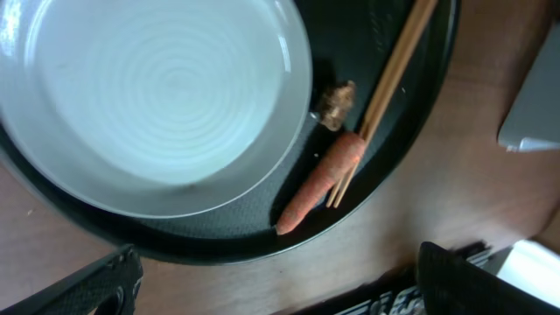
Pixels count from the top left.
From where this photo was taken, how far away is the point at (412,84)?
30.1 centimeters
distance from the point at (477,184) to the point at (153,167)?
50.9 centimeters
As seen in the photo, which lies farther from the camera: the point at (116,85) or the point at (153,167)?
The point at (153,167)
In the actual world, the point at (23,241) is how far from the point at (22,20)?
14.9 centimeters
